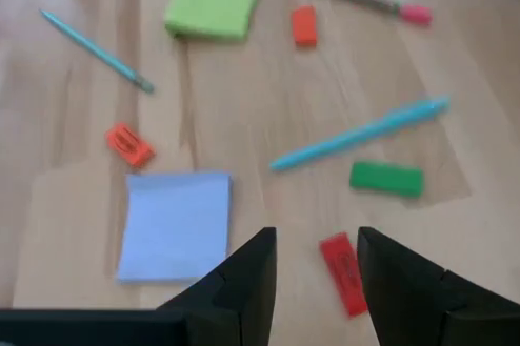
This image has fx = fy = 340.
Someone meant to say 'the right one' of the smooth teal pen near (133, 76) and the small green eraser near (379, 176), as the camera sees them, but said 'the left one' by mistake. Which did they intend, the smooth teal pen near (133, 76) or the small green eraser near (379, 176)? the small green eraser
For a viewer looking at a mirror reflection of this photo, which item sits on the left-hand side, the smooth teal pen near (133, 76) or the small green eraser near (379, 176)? the small green eraser
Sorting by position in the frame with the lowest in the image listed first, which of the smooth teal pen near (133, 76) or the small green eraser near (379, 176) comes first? the small green eraser
